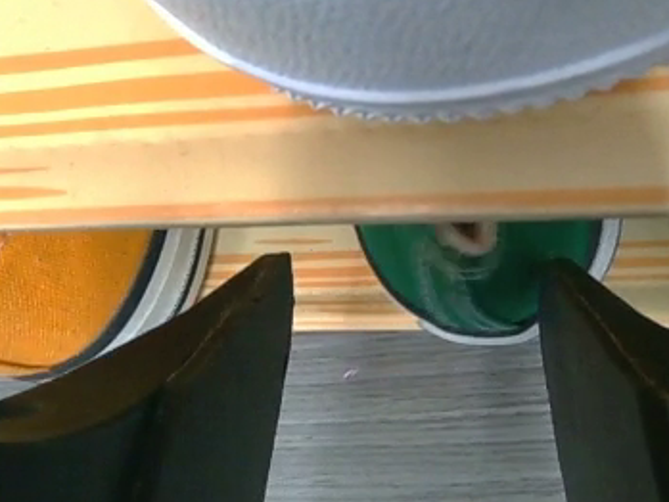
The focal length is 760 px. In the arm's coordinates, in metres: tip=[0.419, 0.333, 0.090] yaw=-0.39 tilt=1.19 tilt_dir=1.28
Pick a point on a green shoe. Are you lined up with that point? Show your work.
Green shoe: at (482, 271)
Spot straight below the gripper: (413, 273)
Offset right in the picture ~ 0.014 m
Offset up in the picture ~ -0.001 m
Picture right, in the arm's axes = (cos(yaw), sin(yaw)) = (cos(-0.39), sin(-0.39)) = (0.925, -0.380)
Picture up, in the arm's axes = (-sin(yaw), cos(yaw)) = (0.380, 0.925)
Move = offset right * picture right + offset up * picture up = 0.014 * (0.925, -0.380) + (-0.001) * (0.380, 0.925) = (0.013, -0.006) m
Target = tip + move = (0.419, 0.333) + (0.013, -0.006) = (0.432, 0.327) m
Distance to move = sqrt(0.013**2 + (-0.006)**2) = 0.014 m
Lined up (within 0.02 m)? 0.014 < 0.02, so yes
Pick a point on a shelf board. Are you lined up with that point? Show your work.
Shelf board: at (397, 146)
Spot straight below the gripper: (413, 273)
Offset right in the picture ~ 0.021 m (as if seen from straight overhead; perspective puts the point's pixel left of the landing spot)
Offset up in the picture ~ -0.003 m
Picture right, in the arm's axes = (cos(yaw), sin(yaw)) = (cos(-0.39), sin(-0.39)) = (0.925, -0.380)
Picture up, in the arm's axes = (-sin(yaw), cos(yaw)) = (0.380, 0.925)
Move = offset right * picture right + offset up * picture up = 0.021 * (0.925, -0.380) + (-0.003) * (0.380, 0.925) = (0.018, -0.011) m
Target = tip + move = (0.419, 0.333) + (0.018, -0.011) = (0.437, 0.322) m
Distance to move = sqrt(0.018**2 + (-0.011)**2) = 0.021 m
Lined up (within 0.02 m)? 0.021 >= 0.02, so no
